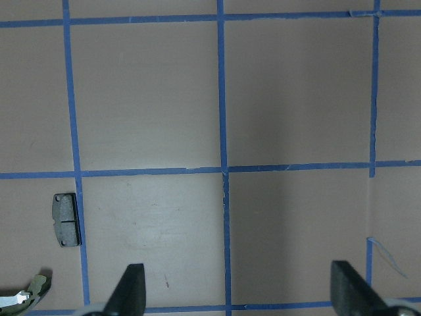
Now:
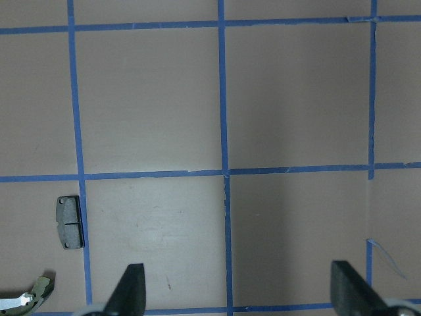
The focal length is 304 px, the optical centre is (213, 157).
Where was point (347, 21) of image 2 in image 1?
[349, 15]
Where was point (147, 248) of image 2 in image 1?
[145, 246]
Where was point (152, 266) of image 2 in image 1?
[150, 264]
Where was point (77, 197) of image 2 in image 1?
[73, 194]
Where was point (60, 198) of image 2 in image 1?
[56, 195]
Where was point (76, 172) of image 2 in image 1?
[72, 169]
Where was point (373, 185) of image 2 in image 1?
[374, 183]
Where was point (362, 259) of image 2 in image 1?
[362, 258]
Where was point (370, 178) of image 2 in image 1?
[371, 175]
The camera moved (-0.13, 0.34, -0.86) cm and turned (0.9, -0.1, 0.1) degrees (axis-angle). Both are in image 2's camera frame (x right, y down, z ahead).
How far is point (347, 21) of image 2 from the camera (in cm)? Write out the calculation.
Match in image 1: (349, 15)
Lens distortion: small
Corrected for the turn = (349, 15) rotated by (-0.9, 0.1, -0.1) degrees = (348, 20)
Disparity in x = 348 - 347 = 1 px, too small to triangulate
Depth by eye: about 48.9 cm
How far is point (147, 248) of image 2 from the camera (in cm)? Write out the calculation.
Match in image 1: (145, 246)
Lens distortion: small
Corrected for the turn = (145, 246) rotated by (-0.9, 0.1, -0.1) degrees = (145, 251)
Disparity in y = 251 - 248 = 3 px, too small to triangulate
Depth by eye: about 51.8 cm
